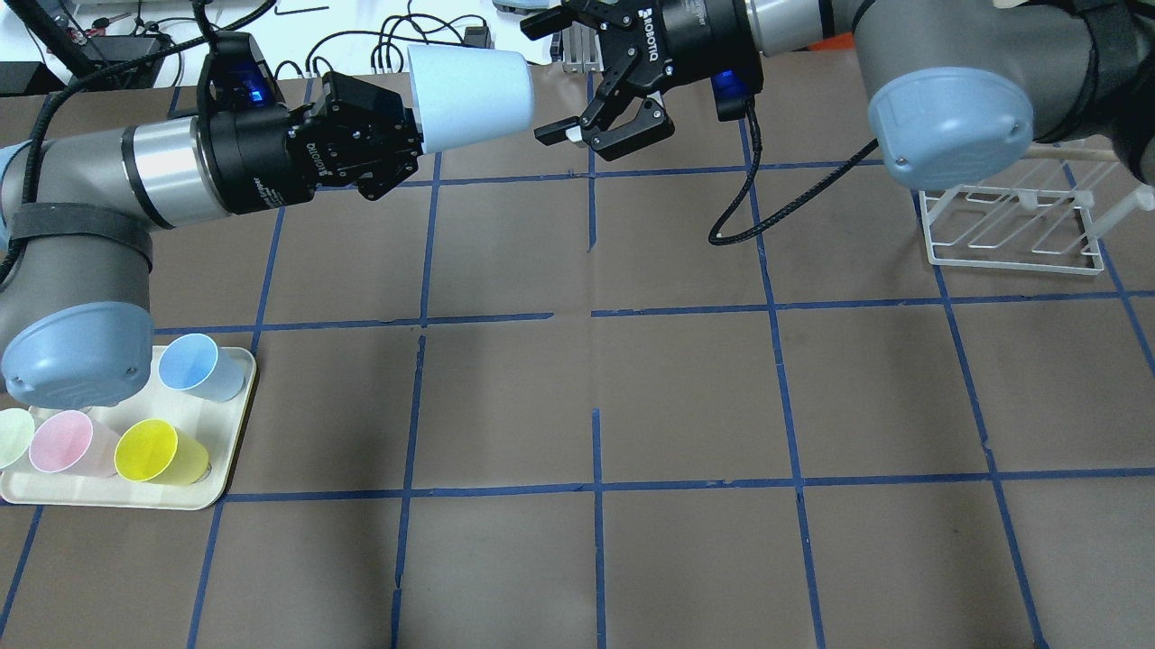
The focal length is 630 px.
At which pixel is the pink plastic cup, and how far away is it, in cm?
(69, 443), 80.4 cm
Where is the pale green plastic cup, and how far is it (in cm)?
(16, 425), 80.3 cm
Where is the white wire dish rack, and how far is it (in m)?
(1016, 225), 0.852 m
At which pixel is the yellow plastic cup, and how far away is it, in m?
(149, 450), 0.796 m
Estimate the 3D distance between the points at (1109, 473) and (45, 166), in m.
1.090
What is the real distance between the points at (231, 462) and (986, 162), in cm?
87.3
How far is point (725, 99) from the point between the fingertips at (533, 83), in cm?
15.4
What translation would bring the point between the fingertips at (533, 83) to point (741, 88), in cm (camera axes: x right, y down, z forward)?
16.6, 0.5, -0.1
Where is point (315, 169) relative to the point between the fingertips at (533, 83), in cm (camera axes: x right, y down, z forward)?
-16.6, 7.3, -1.9
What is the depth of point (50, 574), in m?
0.776
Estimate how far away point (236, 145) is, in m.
0.435
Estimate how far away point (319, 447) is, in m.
0.827
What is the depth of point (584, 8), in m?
0.474
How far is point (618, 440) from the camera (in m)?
0.806
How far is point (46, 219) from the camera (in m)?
0.402
